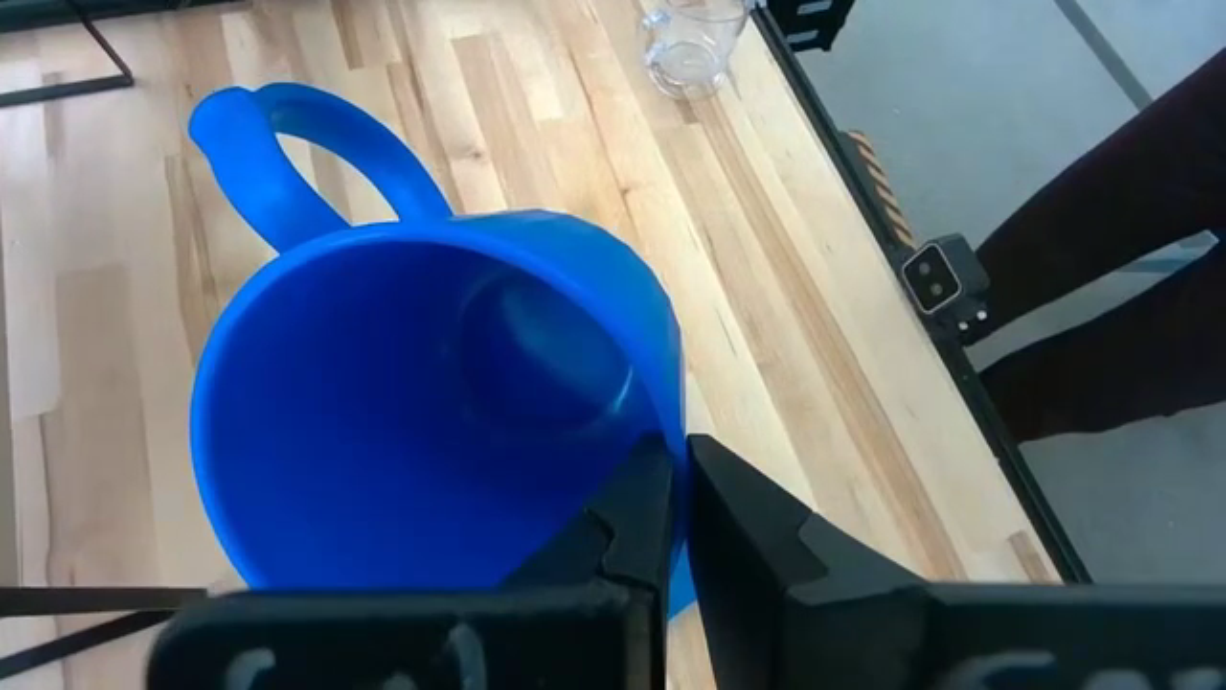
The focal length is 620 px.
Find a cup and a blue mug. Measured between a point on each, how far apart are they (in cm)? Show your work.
Cup: pixel (692, 39), depth ≈ 51.0 cm
Blue mug: pixel (441, 372), depth ≈ 17.1 cm
Gap in the image plane ≈ 28.5 cm
Depth gap = 51.0 - 17.1 = 33.9 cm
Distance = sqrt(gap in the image plane^2 + depth gap^2) = sqrt(28.5^2 + 33.9^2) = 44.3 cm
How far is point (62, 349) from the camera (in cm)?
39.7
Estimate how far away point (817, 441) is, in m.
0.435
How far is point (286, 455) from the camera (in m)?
0.120
